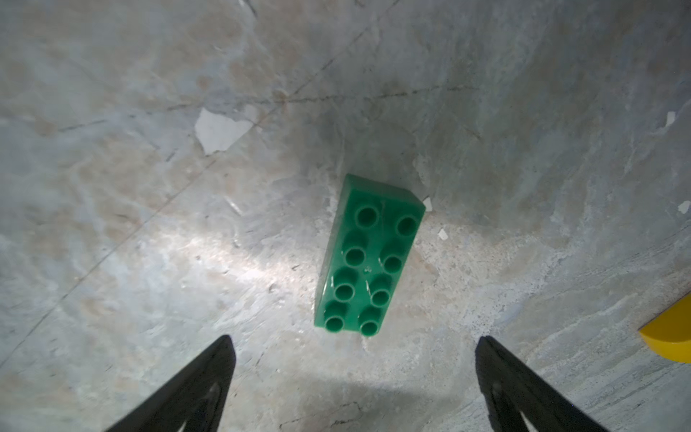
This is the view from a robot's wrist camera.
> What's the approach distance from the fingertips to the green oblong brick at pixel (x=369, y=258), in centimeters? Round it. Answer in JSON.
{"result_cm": 2}
